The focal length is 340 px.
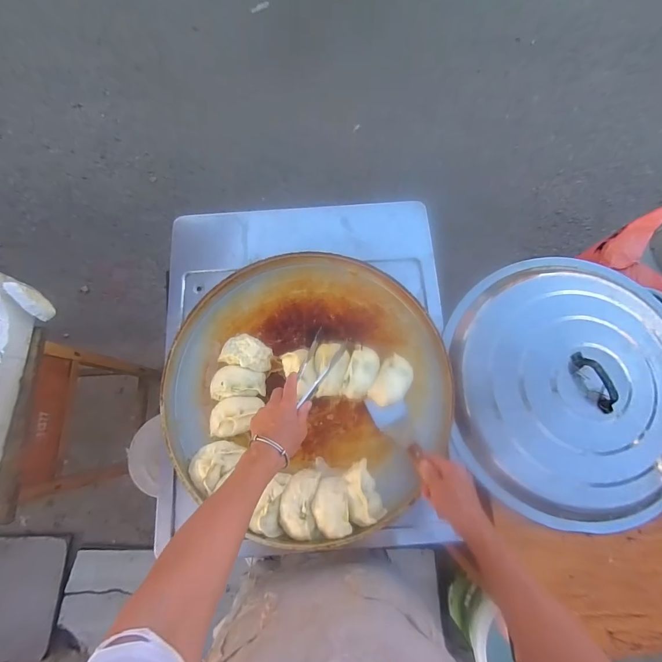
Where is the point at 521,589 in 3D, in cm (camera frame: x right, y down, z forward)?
(22.3, 30.3, 40.0)

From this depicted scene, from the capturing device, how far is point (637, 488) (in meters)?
0.671

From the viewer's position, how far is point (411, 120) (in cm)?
181.4

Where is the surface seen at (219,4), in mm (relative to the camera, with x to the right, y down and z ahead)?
(-590, -1727, 1803)

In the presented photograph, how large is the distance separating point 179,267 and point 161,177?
1182 millimetres

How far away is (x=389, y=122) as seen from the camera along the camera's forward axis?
71.49 inches

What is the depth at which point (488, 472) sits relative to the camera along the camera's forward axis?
2.222ft

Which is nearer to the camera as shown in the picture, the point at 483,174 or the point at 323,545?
the point at 323,545

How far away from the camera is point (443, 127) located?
1.798 m

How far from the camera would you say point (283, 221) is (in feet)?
2.722

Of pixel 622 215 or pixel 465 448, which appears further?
pixel 622 215

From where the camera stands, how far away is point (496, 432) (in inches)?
26.91

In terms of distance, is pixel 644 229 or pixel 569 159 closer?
pixel 644 229

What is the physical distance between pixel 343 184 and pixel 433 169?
463 mm

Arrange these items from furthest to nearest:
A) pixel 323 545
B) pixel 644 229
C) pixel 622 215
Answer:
1. pixel 622 215
2. pixel 644 229
3. pixel 323 545

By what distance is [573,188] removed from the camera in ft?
5.172

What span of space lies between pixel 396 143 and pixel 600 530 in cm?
178.1

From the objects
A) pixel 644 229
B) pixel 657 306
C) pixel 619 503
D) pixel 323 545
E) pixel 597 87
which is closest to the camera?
pixel 323 545

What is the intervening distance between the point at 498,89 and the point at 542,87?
223 millimetres

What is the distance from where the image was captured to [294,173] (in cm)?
170.4

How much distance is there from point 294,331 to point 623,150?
1957 mm

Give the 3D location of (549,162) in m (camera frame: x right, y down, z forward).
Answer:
(1.070, -0.825, 1.672)

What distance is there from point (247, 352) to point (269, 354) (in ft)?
0.147
